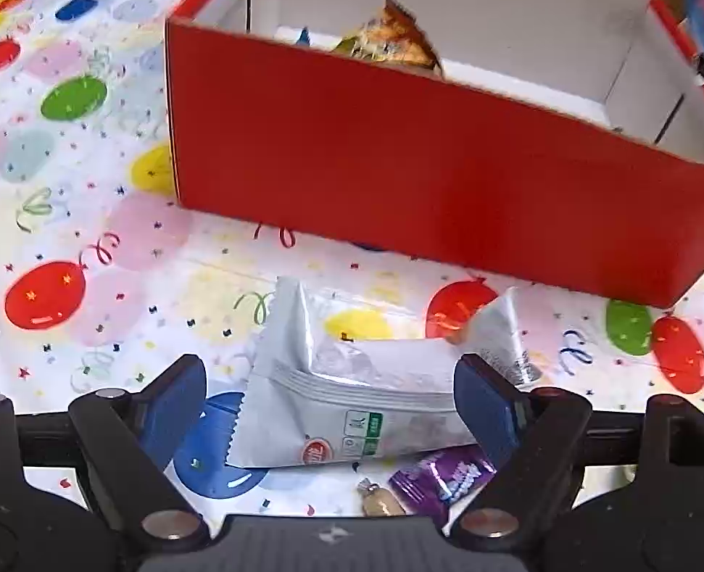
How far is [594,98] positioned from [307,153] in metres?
0.293

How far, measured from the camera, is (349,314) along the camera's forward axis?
9.74 inches

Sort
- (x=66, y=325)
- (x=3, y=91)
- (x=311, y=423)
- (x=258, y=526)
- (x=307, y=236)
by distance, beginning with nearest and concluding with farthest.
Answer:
(x=258, y=526), (x=311, y=423), (x=66, y=325), (x=307, y=236), (x=3, y=91)

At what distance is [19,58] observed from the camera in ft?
1.058

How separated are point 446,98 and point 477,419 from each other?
0.384 ft

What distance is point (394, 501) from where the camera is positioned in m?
0.197

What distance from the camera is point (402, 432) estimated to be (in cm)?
18.9

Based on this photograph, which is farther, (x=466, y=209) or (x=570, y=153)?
(x=466, y=209)

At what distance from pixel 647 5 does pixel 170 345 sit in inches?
15.33

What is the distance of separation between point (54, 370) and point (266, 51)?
0.514 ft

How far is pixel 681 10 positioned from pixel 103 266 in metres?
0.892

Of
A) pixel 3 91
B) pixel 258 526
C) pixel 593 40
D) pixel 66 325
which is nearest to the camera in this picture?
pixel 258 526

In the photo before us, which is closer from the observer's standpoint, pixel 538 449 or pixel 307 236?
pixel 538 449

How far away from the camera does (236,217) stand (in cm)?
26.8

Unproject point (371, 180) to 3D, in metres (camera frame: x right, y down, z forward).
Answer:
(0.009, -0.045, 0.231)

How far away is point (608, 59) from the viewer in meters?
0.364

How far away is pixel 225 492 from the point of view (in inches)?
7.56

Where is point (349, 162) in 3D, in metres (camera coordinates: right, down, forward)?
(-0.001, -0.052, 0.224)

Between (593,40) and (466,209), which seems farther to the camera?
(593,40)

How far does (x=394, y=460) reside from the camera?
211 mm

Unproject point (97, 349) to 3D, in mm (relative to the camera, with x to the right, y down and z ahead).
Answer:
(-109, 29, 215)

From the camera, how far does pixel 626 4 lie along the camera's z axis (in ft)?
1.067

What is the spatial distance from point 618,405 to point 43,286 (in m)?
0.280
